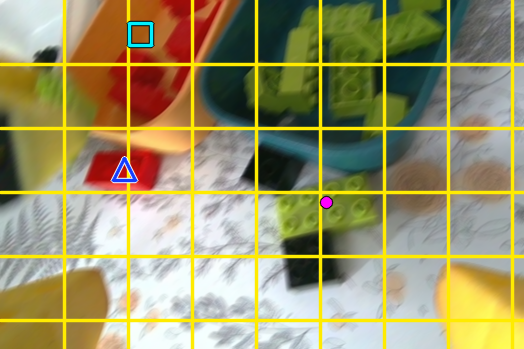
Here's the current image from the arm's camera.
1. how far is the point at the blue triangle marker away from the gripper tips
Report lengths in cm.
approx. 26.4 cm
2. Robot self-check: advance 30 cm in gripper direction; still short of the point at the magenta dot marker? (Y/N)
N
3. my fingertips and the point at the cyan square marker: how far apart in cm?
approx. 38.9 cm
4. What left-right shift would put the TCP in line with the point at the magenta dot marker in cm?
right 3.9 cm
